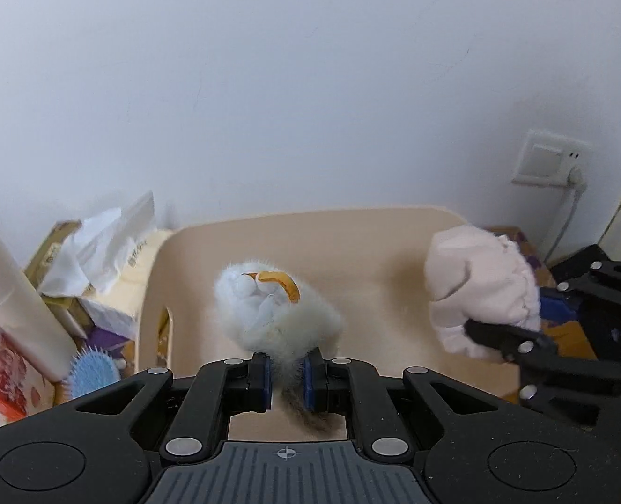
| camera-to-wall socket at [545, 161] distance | 17.2 inches |
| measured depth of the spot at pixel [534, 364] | 5.3 inches |
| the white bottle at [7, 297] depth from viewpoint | 8.1 inches |
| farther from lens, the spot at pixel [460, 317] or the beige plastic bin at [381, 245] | the beige plastic bin at [381, 245] |
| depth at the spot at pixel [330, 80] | 13.0 inches |
